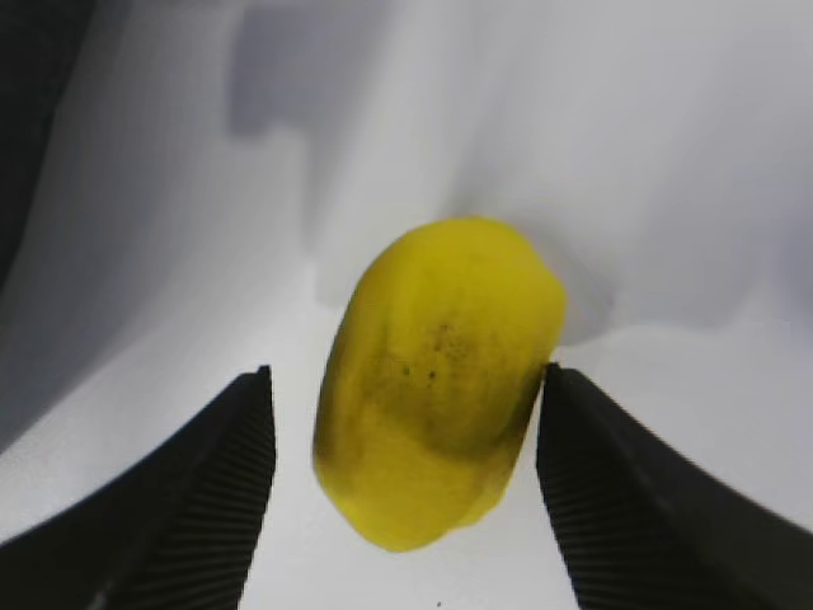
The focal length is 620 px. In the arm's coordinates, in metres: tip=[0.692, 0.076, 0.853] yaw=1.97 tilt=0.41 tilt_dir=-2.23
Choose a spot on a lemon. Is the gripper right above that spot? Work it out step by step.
Lemon: pixel (440, 381)
Going straight down, the gripper lands at: (403, 412)
Error right in the image ≈ 0.008 m
Error up in the image ≈ 0.008 m
Image right, in the arm's axes = (cos(yaw), sin(yaw)) = (cos(1.97), sin(1.97)) = (-0.389, 0.921)
Image up, in the arm's axes = (-sin(yaw), cos(yaw)) = (-0.921, -0.389)
Move = error right · image right + error up · image up = 0.008 · (-0.389, 0.921) + 0.008 · (-0.921, -0.389) = (-0.010, 0.004) m
Goal = tip + move = (0.692, 0.076) + (-0.010, 0.004) = (0.682, 0.080) m
Length of the move = √((-0.010)² + 0.004²) = 0.011 m
Lined up (within 0.02 m)? 0.011 < 0.02, so yes
